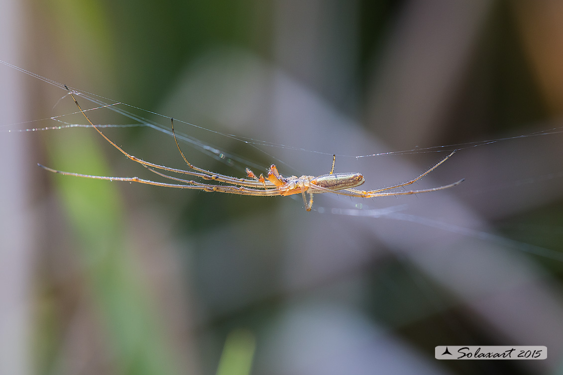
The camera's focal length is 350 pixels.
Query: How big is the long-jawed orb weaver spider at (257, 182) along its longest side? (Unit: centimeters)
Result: 5.4 cm
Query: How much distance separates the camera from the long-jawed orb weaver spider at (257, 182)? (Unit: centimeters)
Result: 4.6 cm
